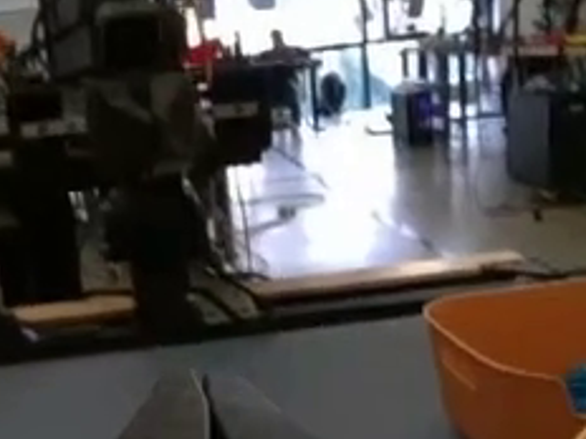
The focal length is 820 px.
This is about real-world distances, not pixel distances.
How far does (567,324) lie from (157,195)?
34.1 cm

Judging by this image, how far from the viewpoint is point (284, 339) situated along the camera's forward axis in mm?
741

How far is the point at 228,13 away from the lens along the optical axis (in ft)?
17.695

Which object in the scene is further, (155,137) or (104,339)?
(104,339)

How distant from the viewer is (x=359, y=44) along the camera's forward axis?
5573 millimetres

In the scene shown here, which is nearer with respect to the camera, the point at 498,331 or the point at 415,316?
the point at 498,331

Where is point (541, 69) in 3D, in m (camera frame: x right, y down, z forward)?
(1.450, -0.894, 5.396)

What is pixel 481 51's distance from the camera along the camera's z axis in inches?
224.70

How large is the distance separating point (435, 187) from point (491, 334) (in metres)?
4.414

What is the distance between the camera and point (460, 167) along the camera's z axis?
5360mm

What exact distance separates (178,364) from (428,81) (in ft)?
17.103

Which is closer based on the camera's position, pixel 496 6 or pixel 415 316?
pixel 415 316

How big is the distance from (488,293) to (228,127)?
0.717 feet

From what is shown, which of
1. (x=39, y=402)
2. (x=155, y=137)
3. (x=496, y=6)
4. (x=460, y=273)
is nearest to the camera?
(x=155, y=137)

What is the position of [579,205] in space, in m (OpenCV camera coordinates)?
(1.416, -0.060, 4.551)

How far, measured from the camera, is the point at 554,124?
481.9cm

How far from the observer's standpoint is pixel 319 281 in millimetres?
896

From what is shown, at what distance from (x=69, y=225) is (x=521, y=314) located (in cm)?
71.7

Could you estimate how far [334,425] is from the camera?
1.879 ft

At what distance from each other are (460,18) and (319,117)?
1130 mm

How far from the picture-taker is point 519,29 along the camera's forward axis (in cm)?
565.2

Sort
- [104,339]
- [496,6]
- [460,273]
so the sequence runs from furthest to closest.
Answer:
[496,6] > [460,273] > [104,339]

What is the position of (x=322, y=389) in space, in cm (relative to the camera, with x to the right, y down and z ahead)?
(2.0, 12.9, 62.9)
